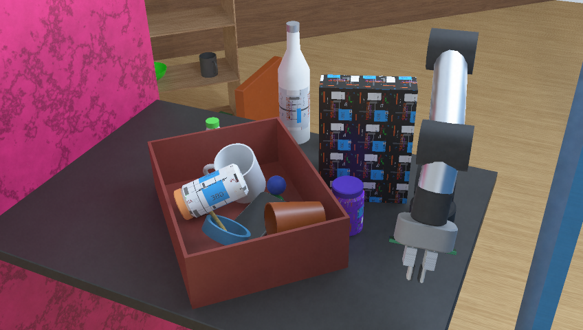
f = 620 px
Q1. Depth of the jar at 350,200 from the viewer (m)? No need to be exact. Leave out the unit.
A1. 1.2

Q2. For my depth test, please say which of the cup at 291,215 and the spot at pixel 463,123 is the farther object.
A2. cup at 291,215

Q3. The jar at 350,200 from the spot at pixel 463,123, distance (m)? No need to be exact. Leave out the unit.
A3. 0.3

